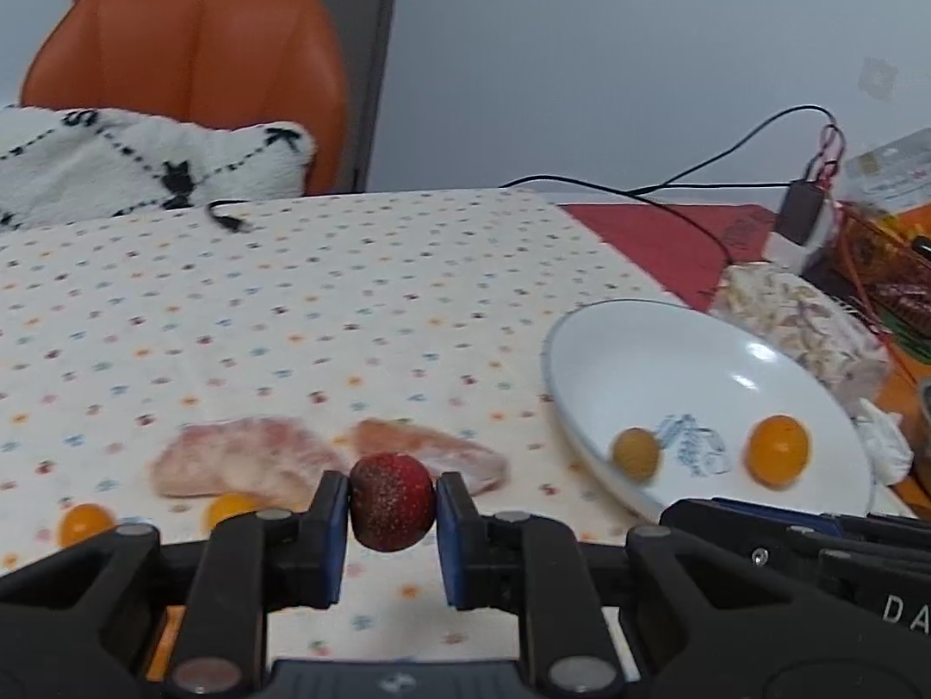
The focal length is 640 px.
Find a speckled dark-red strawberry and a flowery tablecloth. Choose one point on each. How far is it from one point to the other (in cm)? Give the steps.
Speckled dark-red strawberry: pixel (391, 512), depth ≈ 14.6 cm
Flowery tablecloth: pixel (57, 346), depth ≈ 32.6 cm
Difference across the image ≈ 19.2 cm
Depth difference = 32.6 - 14.6 = 18.0 cm
Distance = sqrt(difference across the image^2 + depth difference^2) = sqrt(19.2^2 + 18.0^2) = 26.3 cm
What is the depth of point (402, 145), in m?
1.753
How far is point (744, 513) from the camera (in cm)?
15.5
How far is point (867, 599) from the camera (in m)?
0.104
